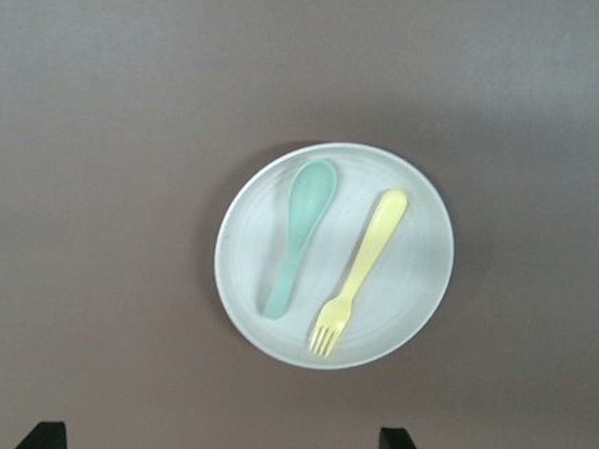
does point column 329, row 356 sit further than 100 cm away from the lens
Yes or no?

no

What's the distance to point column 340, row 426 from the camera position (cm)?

51.8 cm

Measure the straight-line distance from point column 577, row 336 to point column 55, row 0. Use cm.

53.8 cm

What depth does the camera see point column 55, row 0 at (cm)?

39.0 cm

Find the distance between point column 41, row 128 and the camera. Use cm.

41.2 cm

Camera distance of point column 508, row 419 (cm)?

53.4 cm

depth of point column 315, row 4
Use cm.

41.2 cm

